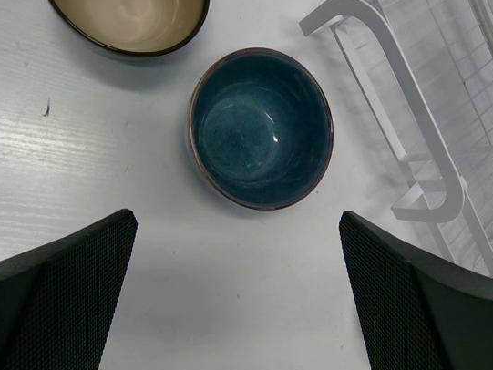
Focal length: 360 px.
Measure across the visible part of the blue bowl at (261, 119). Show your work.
True span ≈ 13.8 cm
Edges: (260, 48), (260, 209)
Apparent span = 209 − 48 = 161 px
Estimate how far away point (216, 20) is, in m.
0.36
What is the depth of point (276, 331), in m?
0.37
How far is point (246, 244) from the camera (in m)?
0.36
